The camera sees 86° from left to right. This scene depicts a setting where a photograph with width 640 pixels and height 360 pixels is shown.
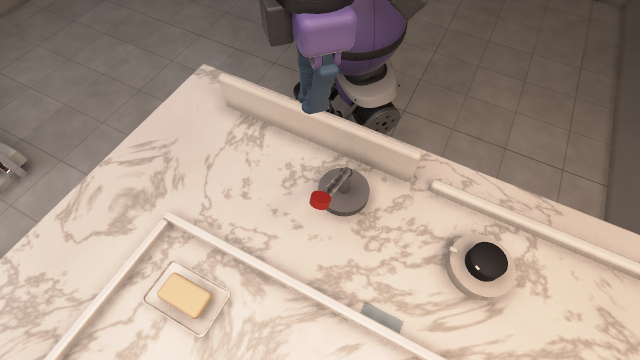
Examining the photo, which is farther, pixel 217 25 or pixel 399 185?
pixel 217 25

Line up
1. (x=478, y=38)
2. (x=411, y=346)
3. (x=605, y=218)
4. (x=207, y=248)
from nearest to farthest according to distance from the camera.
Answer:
(x=411, y=346)
(x=207, y=248)
(x=605, y=218)
(x=478, y=38)

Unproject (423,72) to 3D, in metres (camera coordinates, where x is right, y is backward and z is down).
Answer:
(0.669, -2.231, -0.695)

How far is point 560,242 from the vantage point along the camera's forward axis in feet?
2.24

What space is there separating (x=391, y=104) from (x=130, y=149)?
0.91 meters

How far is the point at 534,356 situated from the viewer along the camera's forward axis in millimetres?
589

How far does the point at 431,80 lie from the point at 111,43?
215.4 cm

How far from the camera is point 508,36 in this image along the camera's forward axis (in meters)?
2.43

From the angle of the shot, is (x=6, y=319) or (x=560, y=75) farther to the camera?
(x=560, y=75)

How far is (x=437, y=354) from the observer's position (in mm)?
572

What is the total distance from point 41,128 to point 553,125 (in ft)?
9.64

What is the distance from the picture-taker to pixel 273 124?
844 mm

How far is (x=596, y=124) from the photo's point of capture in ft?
6.61

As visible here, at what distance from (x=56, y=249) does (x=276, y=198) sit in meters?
0.44

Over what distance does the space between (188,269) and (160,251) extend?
0.07 m

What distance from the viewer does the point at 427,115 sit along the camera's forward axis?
6.685ft

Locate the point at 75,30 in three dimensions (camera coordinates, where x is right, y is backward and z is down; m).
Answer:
(-1.713, -2.417, -1.047)

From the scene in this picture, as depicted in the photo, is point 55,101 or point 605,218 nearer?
point 605,218

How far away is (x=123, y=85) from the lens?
214.0 centimetres

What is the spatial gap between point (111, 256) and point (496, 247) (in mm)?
729

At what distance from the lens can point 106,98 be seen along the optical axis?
2081 mm

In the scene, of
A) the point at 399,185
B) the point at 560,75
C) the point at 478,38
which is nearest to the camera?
the point at 399,185

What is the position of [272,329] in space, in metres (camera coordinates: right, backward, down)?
(-0.083, -0.607, 0.263)
